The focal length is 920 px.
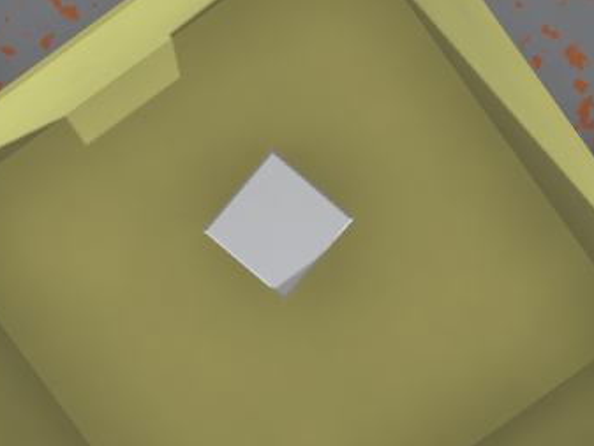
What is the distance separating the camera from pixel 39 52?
14.59 inches

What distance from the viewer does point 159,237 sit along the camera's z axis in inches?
14.68

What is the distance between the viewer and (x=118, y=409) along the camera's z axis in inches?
14.87

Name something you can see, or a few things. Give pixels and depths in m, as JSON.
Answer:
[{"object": "bin", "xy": [238, 386], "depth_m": 0.377}, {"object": "cube", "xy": [279, 224], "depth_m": 0.334}]

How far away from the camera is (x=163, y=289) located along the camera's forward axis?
0.374 meters

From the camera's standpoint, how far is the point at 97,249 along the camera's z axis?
37.3cm

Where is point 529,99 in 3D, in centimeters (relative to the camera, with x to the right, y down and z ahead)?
(7.6, -4.1, 30.0)

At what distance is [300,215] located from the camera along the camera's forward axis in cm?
33.3

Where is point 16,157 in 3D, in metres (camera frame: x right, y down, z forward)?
(-0.114, -0.027, 0.370)

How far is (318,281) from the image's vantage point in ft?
1.229

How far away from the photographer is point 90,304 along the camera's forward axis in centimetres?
37.5
